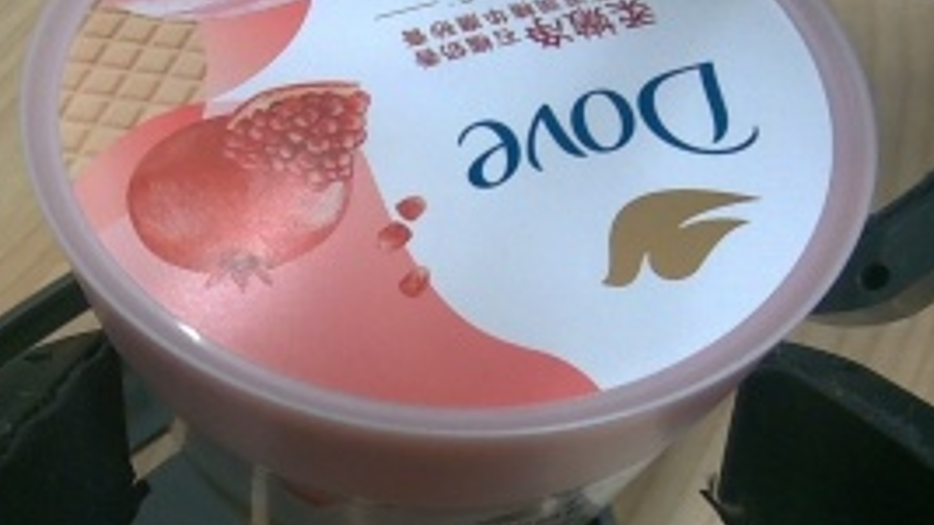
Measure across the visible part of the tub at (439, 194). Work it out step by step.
True size ≈ 7.0 cm
Opposite edges: (71, 259), (844, 259)
Size in pixels = 844 − 71 = 773 px
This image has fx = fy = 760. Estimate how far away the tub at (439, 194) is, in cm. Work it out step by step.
Distance from the camera = focal length × true size / size in pixels = 760 × 7.0 / 773 = 6.9 cm
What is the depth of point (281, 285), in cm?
6.7
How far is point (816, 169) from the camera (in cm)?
7.2
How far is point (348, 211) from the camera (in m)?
0.070
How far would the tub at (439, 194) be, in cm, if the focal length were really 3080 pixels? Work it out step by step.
Distance from the camera = focal length × true size / size in pixels = 3080 × 7.0 / 773 = 27.9 cm
